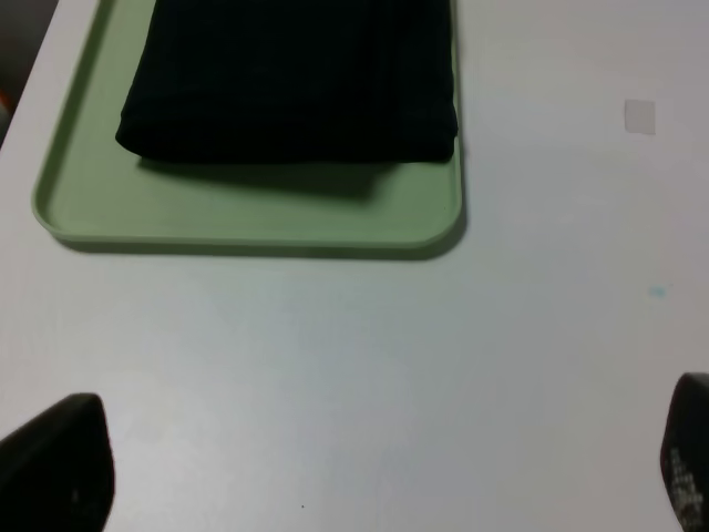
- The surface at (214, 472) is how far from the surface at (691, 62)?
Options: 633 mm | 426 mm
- 426 mm
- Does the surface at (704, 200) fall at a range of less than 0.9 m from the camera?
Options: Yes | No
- Yes
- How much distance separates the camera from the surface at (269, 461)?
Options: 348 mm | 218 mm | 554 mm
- 348 mm
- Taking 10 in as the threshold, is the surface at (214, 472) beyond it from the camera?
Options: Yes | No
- Yes
